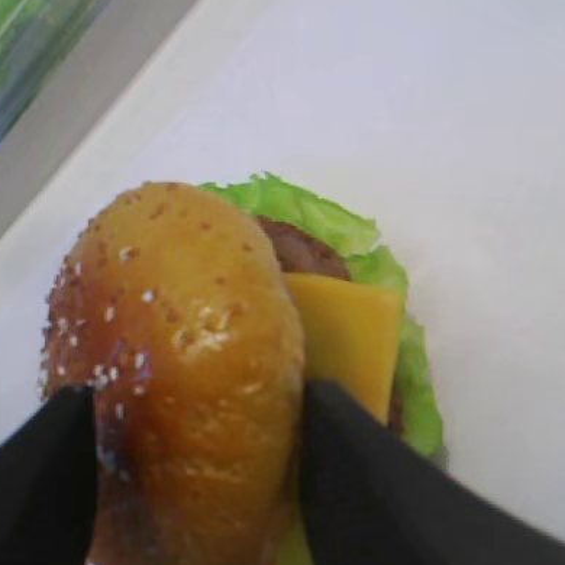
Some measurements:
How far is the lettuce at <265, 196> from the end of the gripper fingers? The fingertips are 10.0 cm from the lettuce at <265, 196>.
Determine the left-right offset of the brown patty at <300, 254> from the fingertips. It comes to 2.7 cm right.
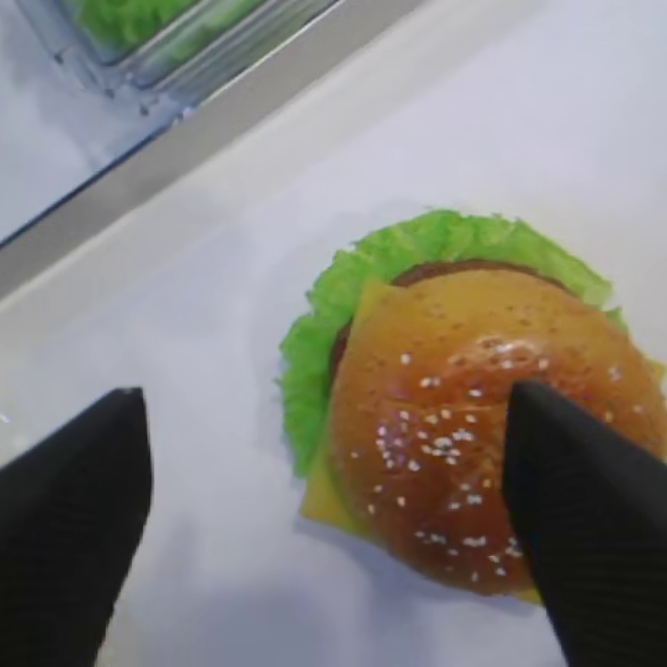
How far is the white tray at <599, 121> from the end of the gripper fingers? The fingertips are 18.0 cm from the white tray.
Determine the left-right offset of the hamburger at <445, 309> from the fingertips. It comes to 3.4 cm right.
